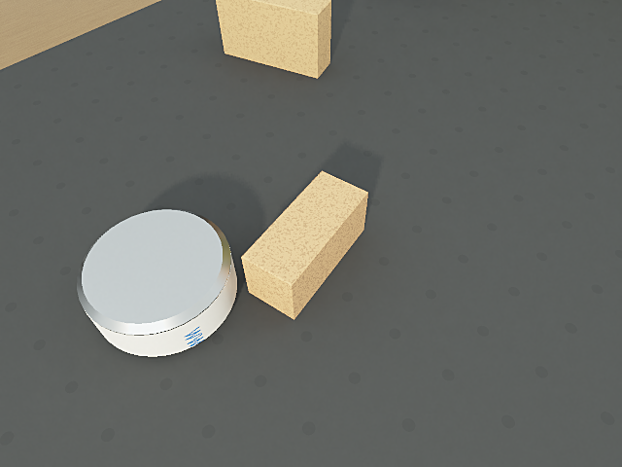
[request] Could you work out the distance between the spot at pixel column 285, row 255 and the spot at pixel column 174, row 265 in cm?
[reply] 6.2 cm.
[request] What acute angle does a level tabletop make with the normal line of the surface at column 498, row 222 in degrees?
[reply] 90°.
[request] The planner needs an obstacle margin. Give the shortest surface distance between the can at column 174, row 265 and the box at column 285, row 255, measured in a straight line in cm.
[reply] 0.7 cm.
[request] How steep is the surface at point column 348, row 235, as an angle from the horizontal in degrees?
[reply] 90°.
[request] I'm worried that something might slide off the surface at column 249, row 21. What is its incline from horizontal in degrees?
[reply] 90°.
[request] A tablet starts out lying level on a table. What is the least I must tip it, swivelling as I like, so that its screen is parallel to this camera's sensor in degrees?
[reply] 39°.
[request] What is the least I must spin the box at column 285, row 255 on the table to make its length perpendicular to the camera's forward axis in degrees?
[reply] 56°.
